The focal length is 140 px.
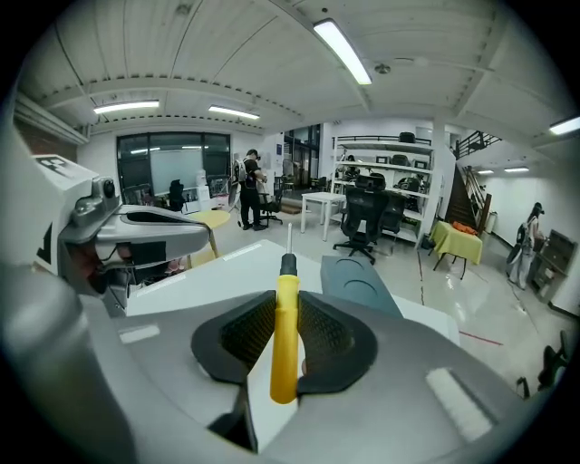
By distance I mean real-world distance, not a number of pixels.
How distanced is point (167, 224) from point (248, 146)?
5.46 meters

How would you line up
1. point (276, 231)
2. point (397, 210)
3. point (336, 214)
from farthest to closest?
point (336, 214)
point (276, 231)
point (397, 210)

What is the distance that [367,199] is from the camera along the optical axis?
139.6 cm

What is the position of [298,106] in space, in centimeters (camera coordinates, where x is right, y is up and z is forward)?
(26.5, 308.2, 281.2)

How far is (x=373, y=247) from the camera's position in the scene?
84.59 inches

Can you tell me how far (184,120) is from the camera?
9.072 feet

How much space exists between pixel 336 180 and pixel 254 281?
2.98 metres

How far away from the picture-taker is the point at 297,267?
481mm

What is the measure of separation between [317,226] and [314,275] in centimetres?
272.1

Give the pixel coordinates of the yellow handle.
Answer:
(285, 335)

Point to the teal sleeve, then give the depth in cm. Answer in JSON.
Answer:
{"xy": [355, 282], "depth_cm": 31.2}

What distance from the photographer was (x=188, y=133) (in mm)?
3267

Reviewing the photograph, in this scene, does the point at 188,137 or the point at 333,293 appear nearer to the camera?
the point at 333,293

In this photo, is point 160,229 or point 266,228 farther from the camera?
point 266,228

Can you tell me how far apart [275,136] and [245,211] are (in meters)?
4.24

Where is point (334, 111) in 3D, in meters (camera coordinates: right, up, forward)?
(1.210, 3.020, 2.814)

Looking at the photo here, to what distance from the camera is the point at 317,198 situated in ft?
7.54

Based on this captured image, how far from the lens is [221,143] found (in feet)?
13.42

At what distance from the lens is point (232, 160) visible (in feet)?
14.13
